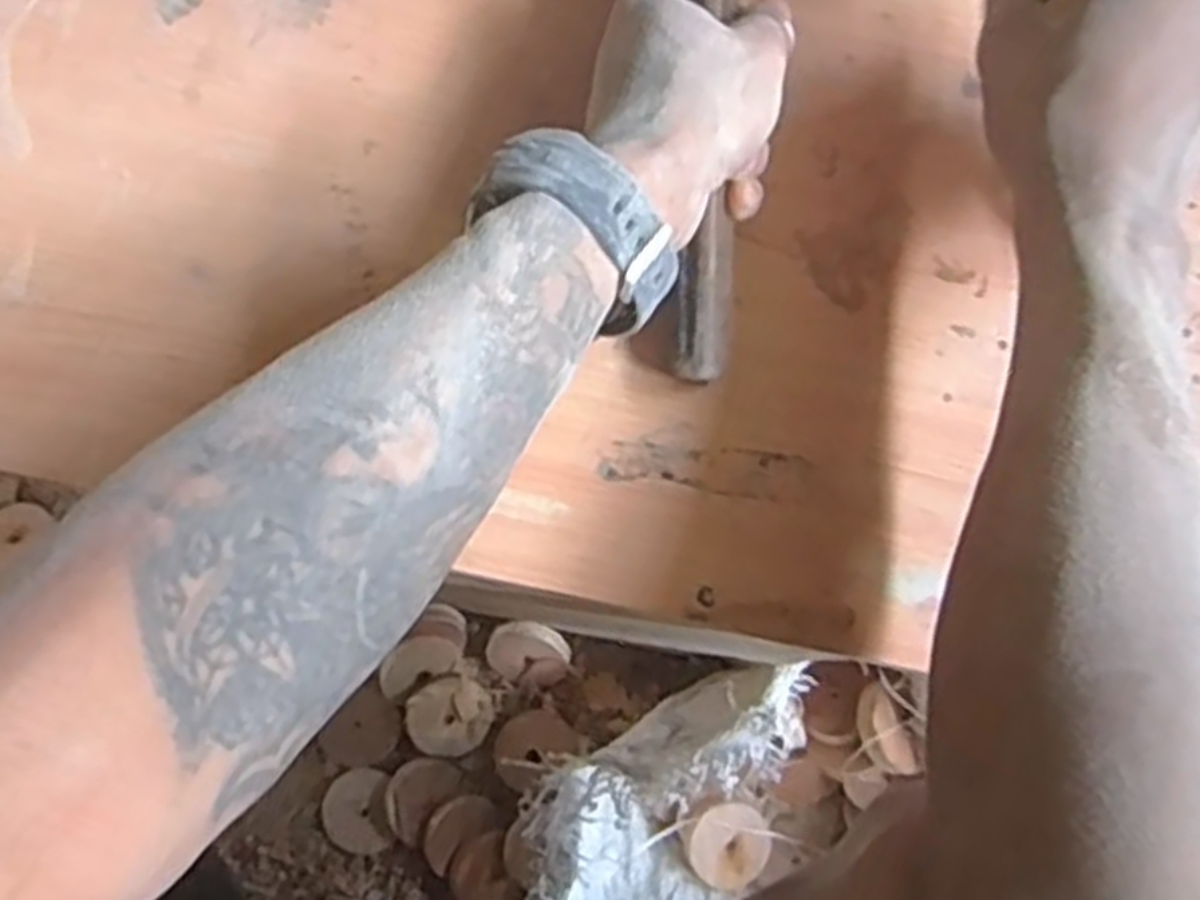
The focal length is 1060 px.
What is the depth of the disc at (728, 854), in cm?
63.0
